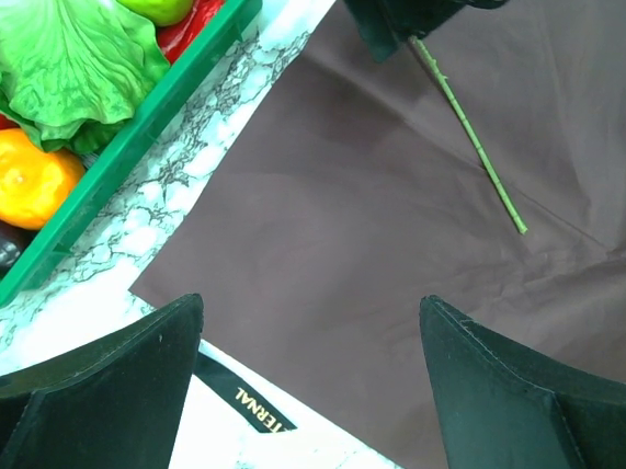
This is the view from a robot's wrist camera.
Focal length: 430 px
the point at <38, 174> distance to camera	34.6 centimeters
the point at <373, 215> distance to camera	40.1 centimeters
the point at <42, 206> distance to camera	34.6 centimeters
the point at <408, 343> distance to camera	38.7 centimeters
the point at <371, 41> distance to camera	31.6 centimeters
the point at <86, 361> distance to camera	8.9 centimeters
